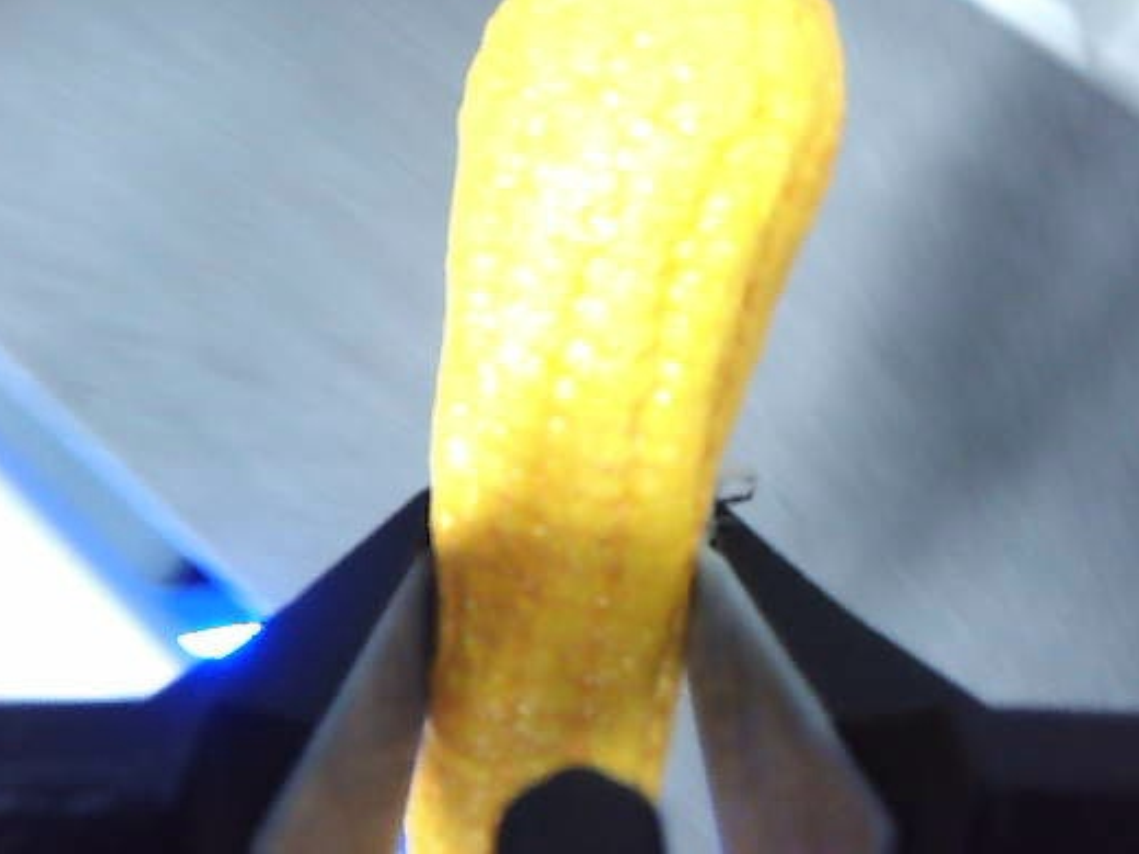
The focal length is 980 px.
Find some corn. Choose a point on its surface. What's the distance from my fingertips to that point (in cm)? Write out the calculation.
Where the fingertips would meet: at (563, 515), depth ≈ 13.4 cm
Corn: at (625, 329), depth ≈ 9.2 cm
Ahead = object depth - fingertip depth = 9.2 - 13.4 = -4.2 cm
Right of the fingertips ≈ 0.6 cm
Down from the fingertips ≈ -2.5 cm
Distance = √(ahead² + right² + down²) = √((-4.2)² + 0.6² + (-2.5)²) = 4.9 cm
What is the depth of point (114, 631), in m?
0.309
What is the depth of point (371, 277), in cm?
30.1
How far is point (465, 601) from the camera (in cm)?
10.5
